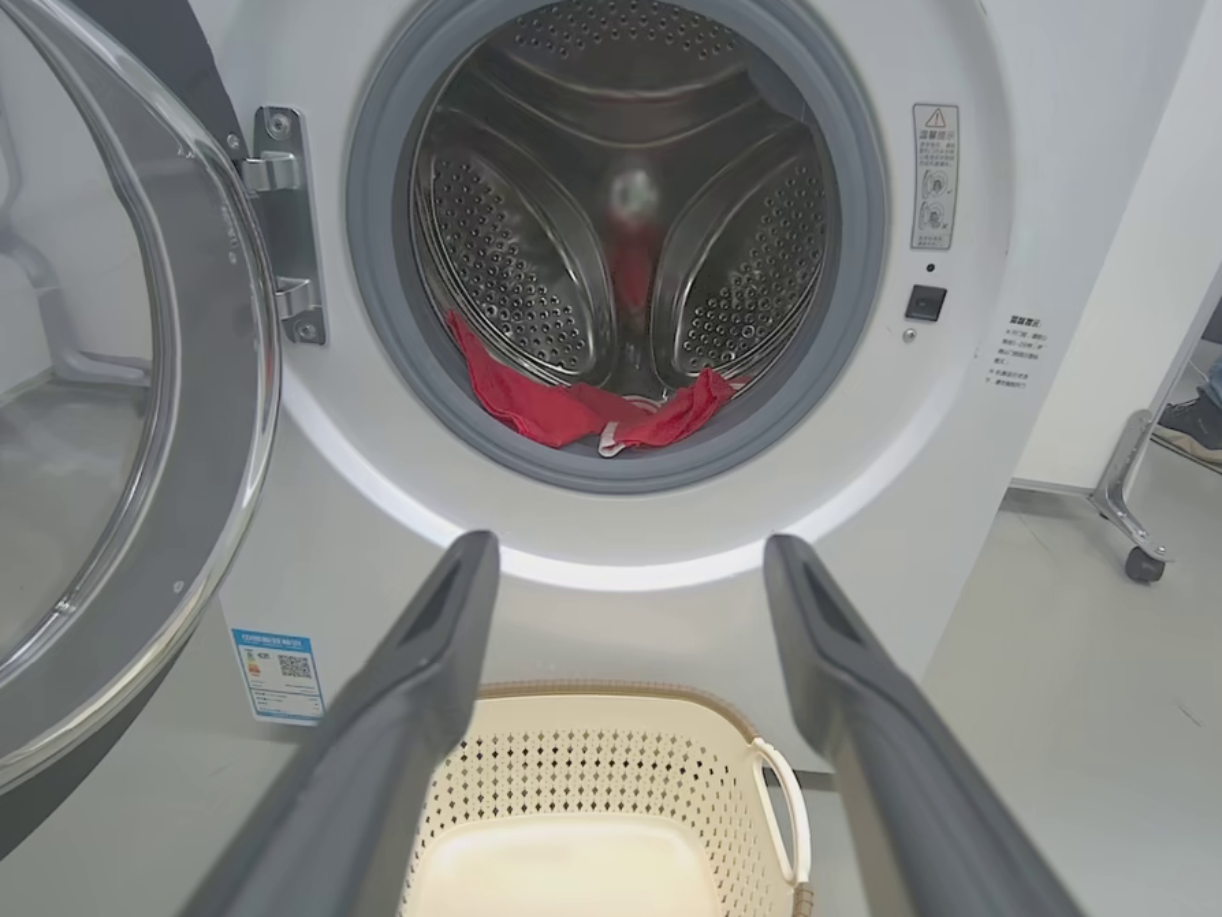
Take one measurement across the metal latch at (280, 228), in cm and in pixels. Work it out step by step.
Actual size: about 13.6 cm
Edges: (266, 106), (293, 341)
Apparent size = sqrt((293 - 266)^2 + (341 - 106)^2) = 237 px
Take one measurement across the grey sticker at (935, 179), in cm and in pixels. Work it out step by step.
Actual size: about 7.8 cm
Edges: (935, 249), (936, 104)
Apparent size = sqrt((936 - 935)^2 + (249 - 104)^2) = 145 px
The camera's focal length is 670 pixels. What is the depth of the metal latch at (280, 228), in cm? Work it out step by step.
Distance from the camera = focal length * actual size / apparent size = 670 * 13.6 / 237 = 38.4 cm
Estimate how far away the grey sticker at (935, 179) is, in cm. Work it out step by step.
Distance from the camera = focal length * actual size / apparent size = 670 * 7.8 / 145 = 36.0 cm
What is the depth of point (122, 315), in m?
0.28
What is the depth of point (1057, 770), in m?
0.69
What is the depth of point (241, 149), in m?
0.34
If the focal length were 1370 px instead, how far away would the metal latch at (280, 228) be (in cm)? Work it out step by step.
Distance from the camera = focal length * actual size / apparent size = 1370 * 13.6 / 237 = 78.6 cm
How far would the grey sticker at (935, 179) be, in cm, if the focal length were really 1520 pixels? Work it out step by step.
Distance from the camera = focal length * actual size / apparent size = 1520 * 7.8 / 145 = 81.8 cm
